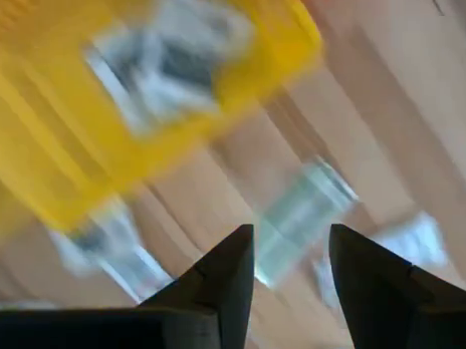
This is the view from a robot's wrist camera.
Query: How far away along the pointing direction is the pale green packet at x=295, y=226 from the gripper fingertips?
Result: roughly 3.6 in
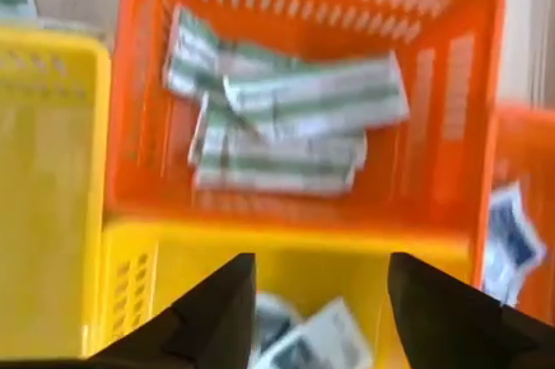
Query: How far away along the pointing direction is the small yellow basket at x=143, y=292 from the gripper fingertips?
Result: roughly 2.7 in
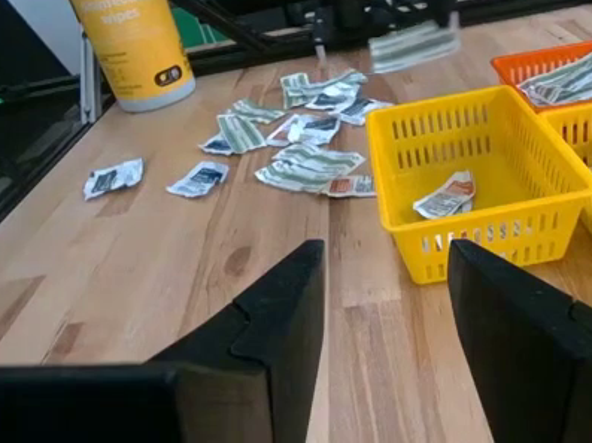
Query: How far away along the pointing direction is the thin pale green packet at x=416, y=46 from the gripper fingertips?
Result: roughly 13.9 in
